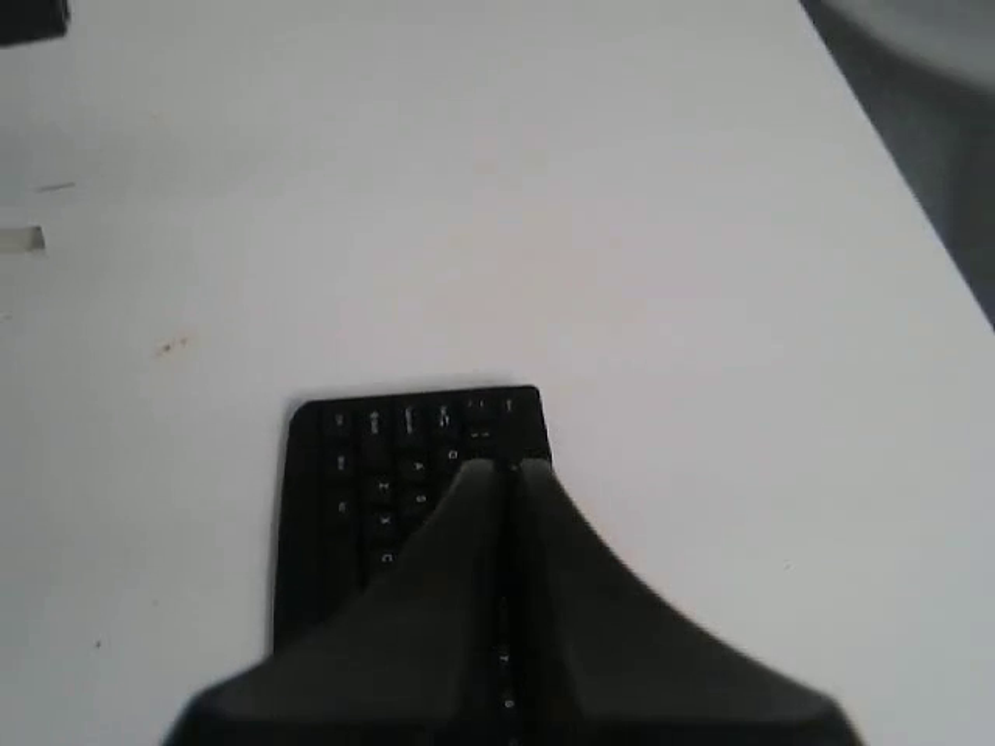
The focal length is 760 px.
- jaw tips to the keyboard located at (370, 465) forward along the tool axis: 25.8 cm
- left or right from the gripper to the keyboard located at (370, 465): Left
